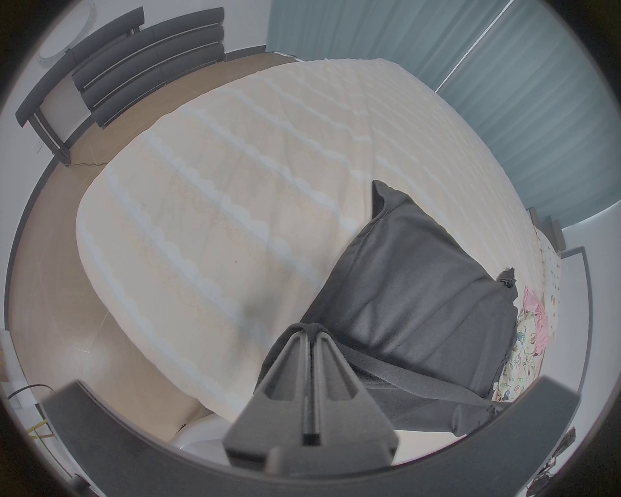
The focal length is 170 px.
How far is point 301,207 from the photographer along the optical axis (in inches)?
7.42

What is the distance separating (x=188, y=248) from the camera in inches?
5.82

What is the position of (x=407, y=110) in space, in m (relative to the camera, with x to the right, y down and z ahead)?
(0.278, -0.394, 0.350)

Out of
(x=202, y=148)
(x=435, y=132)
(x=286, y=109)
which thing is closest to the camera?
(x=202, y=148)

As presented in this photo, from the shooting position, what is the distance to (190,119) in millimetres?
179

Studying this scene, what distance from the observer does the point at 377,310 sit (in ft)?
0.547

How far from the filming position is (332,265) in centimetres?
17.9

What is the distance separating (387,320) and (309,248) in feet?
0.382

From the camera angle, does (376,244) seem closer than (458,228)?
Yes

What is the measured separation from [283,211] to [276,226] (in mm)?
20

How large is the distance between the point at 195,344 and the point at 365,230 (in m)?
0.211

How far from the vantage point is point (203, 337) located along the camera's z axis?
0.131 metres

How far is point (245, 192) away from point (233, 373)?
18.8cm

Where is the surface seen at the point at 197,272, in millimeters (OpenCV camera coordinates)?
(-109, 23, 145)

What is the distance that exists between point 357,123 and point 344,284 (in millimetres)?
289

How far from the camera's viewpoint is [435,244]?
0.209 m

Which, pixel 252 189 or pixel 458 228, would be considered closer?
pixel 252 189

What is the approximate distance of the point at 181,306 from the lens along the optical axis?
5.23 inches

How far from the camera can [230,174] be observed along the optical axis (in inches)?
7.06

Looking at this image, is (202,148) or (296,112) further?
(296,112)

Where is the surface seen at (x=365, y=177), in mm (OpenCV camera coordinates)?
(81, -102, 223)

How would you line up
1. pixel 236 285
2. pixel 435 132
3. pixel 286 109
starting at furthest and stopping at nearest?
1. pixel 435 132
2. pixel 286 109
3. pixel 236 285

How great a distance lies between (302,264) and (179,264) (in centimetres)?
12.6
